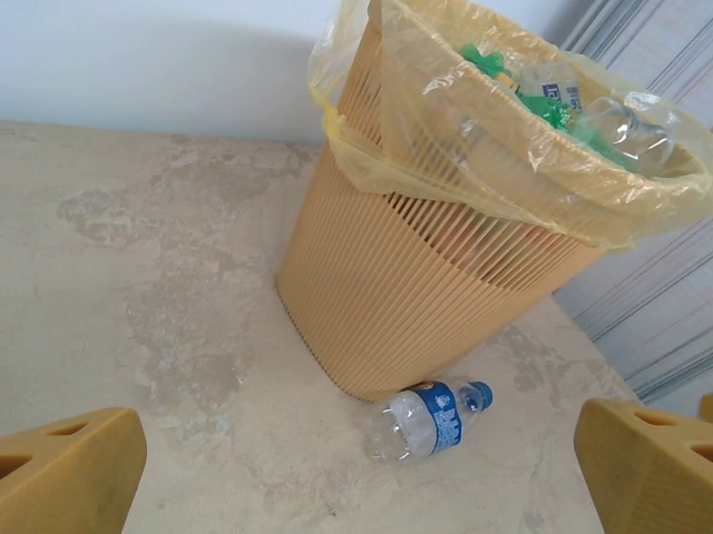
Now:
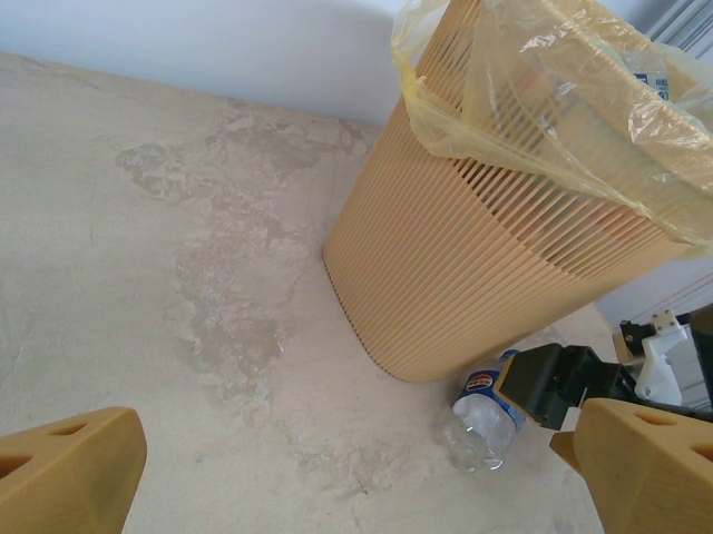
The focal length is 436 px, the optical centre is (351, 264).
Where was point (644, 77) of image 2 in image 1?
[555, 87]
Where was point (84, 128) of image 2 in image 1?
[21, 182]
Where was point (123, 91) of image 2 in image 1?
[60, 140]
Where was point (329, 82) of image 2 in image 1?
[271, 109]
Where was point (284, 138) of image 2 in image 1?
[231, 169]
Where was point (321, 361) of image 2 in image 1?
[281, 388]
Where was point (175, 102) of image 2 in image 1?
[116, 146]
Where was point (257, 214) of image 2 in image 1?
[208, 249]
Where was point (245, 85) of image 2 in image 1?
[187, 120]
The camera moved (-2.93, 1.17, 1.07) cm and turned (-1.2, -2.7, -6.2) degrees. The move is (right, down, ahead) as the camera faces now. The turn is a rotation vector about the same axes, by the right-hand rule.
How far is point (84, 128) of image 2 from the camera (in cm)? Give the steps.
Same point in image 1: (21, 182)
Lens distortion: small
With the camera's turn undone = (21, 182) rotated by (1.2, 2.7, 6.2) degrees = (61, 142)
Disparity in x = 61 − 84 = -23 px
Pixels from centre = 61 − 351 = -290 px
Depth = (focal length × move right − pixels from centre × move ahead) ÷ disparity = (436 × (-2.93) − (-290) × 1.07) ÷ (-23) = (-1277.48 − (-310.3)) ÷ (-23) = -967.18 ÷ (-23) = 42.1 cm
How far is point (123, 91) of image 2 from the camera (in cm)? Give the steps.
Same point in image 1: (60, 140)
Lens distortion: small
With the camera's turn undone = (60, 140) rotated by (1.2, 2.7, 6.2) degrees = (102, 105)
Disparity in x = 102 − 123 = -21 px
Pixels from centre = 102 − 351 = -249 px
Depth = (focal length × move right − pixels from centre × move ahead) ÷ disparity = (436 × (-2.93) − (-249) × 1.07) ÷ (-21) = (-1277.48 − (-266.43)) ÷ (-21) = -1011.05 ÷ (-21) = 48.1 cm
